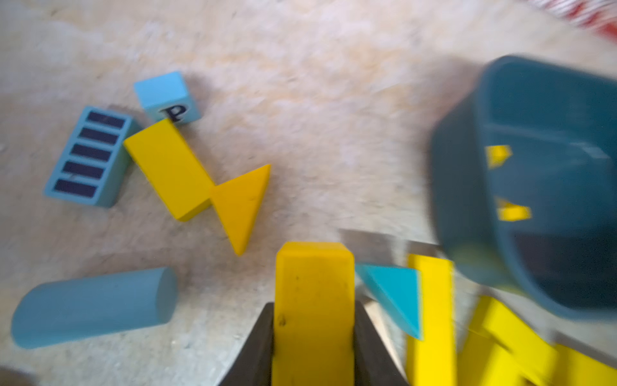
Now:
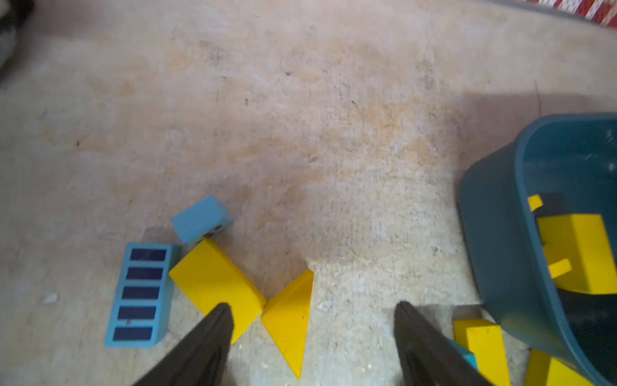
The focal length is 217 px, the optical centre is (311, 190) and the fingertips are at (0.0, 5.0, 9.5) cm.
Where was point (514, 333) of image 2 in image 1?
[465, 268]
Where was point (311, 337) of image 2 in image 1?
[261, 239]
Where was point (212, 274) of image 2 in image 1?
[168, 152]
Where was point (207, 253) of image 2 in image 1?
[166, 132]
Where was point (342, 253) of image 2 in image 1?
[305, 170]
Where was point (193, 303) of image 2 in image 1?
[144, 174]
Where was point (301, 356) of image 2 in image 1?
[244, 234]
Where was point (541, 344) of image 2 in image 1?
[488, 274]
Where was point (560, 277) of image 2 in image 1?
[516, 221]
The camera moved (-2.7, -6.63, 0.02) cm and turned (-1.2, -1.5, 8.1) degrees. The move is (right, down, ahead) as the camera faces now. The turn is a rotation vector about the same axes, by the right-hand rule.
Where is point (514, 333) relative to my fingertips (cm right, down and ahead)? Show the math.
In image 1: (465, 268)
Lens distortion: small
Without the rotation = (465, 268) rotated by (1.2, 1.5, -8.1) degrees = (482, 241)
Shift in y = 241 - 333 = -92 px
Pixels from centre = 241 - 190 = 51 px
Depth = (focal length × move down - pixels from centre × move ahead) / shift = (217 × (-6.63) - 51 × 0.02) / (-92) = (-1438.71 - 1.02) / (-92) = -1439.73 / (-92) = 15.6 cm
Right of the camera ≈ 14.6 cm
Down from the camera ≈ 9.6 cm
Offset = (right, down, depth) - fingertips = (14.6, 9.6, 15.6) - (0.0, 5.0, 9.5) = (14.6, 4.6, 6.1) cm
Between the fingers? no
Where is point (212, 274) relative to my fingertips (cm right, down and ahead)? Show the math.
In image 1: (168, 152)
Lens distortion: small
Without the rotation = (168, 152) rotated by (1.2, 1.5, -8.1) degrees = (171, 168)
Shift in y = 168 - 274 = -106 px
Pixels from centre = 168 - 190 = -22 px
Depth = (focal length × move down - pixels from centre × move ahead) / shift = (217 × (-6.63) - (-22) × 0.02) / (-106) = (-1438.71 - (-0.44)) / (-106) = -1438.27 / (-106) = 13.6 cm
Right of the camera ≈ -6.2 cm
Down from the camera ≈ 4.9 cm
Offset = (right, down, depth) - fingertips = (-6.2, 4.9, 13.6) - (0.0, 5.0, 9.5) = (-6.2, -0.1, 4.1) cm
Between the fingers? no
